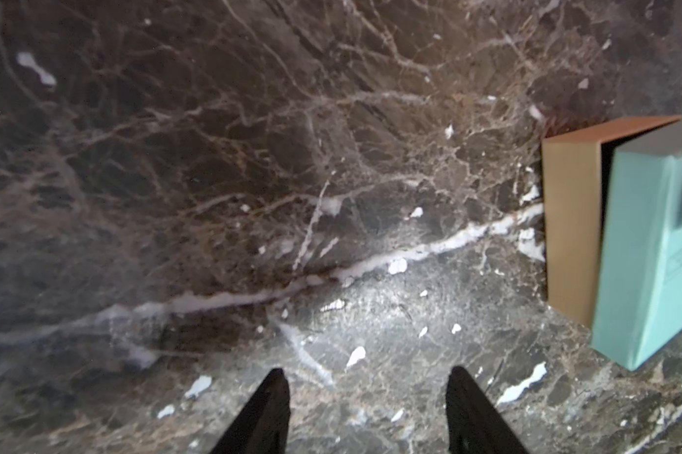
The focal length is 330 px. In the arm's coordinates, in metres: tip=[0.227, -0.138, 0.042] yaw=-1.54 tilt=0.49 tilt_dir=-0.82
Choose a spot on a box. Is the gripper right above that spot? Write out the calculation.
Box: at (575, 153)
Spot straight below the gripper: (334, 330)
Offset right in the image: about 0.092 m
Offset up in the image: about 0.060 m
Image right, in the arm's axes = (cos(yaw), sin(yaw)) = (cos(-1.54), sin(-1.54)) = (0.031, -1.000)
Image up, in the arm's axes = (-sin(yaw), cos(yaw)) = (1.000, 0.031)
Move = offset right * image right + offset up * image up = 0.092 * (0.031, -1.000) + 0.060 * (1.000, 0.031) = (0.063, -0.090) m
Target = tip + move = (0.227, -0.138) + (0.063, -0.090) = (0.290, -0.228) m
Length of the move = sqrt(0.063^2 + (-0.090)^2) = 0.110 m
Lined up (within 0.02 m)? 0.110 >= 0.02, so no
